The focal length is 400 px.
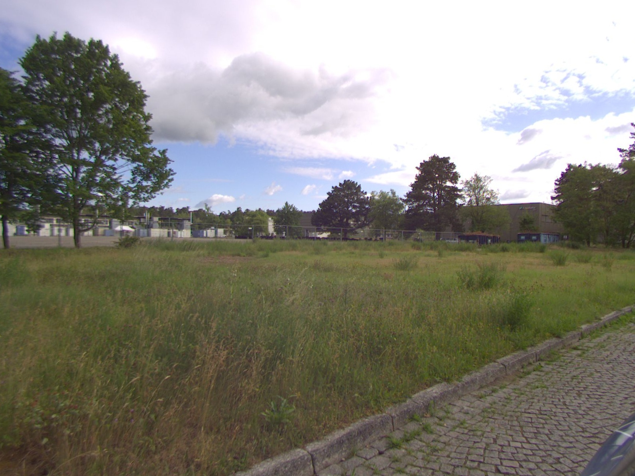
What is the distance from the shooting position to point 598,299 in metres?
8.99

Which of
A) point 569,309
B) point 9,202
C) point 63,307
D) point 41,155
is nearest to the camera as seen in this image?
point 63,307

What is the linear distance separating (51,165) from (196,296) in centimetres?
1739

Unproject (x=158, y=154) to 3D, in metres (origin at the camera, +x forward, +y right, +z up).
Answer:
(24.07, -9.72, 4.92)

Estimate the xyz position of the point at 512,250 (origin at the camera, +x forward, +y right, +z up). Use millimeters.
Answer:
(31986, 15441, -977)

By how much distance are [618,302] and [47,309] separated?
11075 mm

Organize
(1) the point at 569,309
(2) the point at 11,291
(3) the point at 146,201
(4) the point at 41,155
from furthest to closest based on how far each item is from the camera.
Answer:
(3) the point at 146,201 → (4) the point at 41,155 → (1) the point at 569,309 → (2) the point at 11,291

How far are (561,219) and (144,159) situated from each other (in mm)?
48898

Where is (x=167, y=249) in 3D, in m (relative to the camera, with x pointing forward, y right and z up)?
(23.30, -8.88, -0.65)

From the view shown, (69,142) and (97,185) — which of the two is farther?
(69,142)

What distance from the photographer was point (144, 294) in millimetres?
6527

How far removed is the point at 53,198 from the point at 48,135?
4.26m

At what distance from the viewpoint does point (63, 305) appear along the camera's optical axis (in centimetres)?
578

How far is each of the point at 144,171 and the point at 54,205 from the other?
17.0 feet

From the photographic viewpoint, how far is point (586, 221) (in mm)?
46704

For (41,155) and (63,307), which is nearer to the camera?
(63,307)

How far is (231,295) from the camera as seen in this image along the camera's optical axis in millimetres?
6577

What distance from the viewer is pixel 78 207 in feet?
70.7

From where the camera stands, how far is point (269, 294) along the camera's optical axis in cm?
671

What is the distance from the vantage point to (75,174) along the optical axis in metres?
21.8

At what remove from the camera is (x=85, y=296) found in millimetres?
6622

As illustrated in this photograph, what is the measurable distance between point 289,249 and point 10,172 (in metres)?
16.5

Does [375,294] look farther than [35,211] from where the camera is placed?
No
